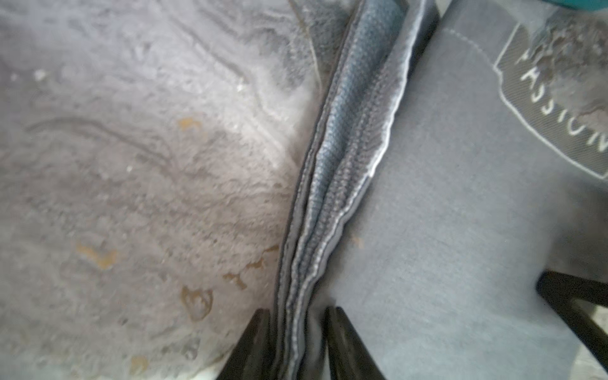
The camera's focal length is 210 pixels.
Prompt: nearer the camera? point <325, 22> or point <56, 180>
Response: Point <56, 180> is the nearer one.

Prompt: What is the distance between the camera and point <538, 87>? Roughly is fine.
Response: 5 inches.

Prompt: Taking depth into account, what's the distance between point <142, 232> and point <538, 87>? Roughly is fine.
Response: Close to 8 inches.

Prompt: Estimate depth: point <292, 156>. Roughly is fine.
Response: About 4 inches from the camera.

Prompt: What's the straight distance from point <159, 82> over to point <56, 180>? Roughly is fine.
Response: My estimate is 2 inches.

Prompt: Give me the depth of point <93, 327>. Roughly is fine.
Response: Roughly 3 inches.

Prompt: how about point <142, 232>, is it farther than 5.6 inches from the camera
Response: no

